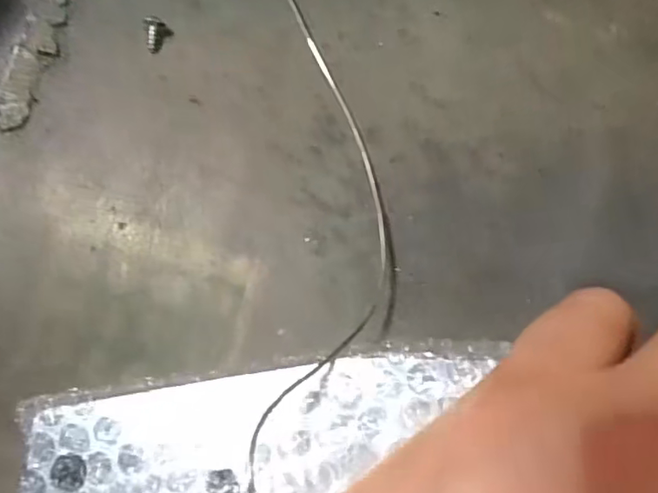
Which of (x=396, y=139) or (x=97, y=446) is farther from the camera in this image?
(x=396, y=139)

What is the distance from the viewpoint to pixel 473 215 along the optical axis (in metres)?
0.16

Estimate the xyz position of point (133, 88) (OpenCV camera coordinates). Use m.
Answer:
(-0.056, -0.045, 0.170)

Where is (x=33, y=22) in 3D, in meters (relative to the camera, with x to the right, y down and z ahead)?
(-0.086, -0.066, 0.174)

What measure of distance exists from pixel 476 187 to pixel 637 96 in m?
0.05

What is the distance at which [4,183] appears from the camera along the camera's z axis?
0.534 feet

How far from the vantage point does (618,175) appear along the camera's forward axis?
0.16m

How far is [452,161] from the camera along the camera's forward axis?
0.528 ft

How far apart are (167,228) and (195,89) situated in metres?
0.04

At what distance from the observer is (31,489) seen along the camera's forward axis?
140mm

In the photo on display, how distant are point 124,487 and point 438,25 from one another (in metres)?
0.15

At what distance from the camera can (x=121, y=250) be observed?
16.2 cm

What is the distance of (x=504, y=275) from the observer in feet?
0.51

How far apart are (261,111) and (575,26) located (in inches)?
3.60

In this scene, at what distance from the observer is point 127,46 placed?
0.564 ft

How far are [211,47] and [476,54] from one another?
76 millimetres

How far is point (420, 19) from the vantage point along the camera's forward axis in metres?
0.17

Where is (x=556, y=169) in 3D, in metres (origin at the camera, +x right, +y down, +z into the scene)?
(0.062, -0.021, 0.158)

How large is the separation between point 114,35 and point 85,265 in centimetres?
6.8

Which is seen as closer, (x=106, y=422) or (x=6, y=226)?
(x=106, y=422)

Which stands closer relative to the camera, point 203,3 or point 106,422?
point 106,422
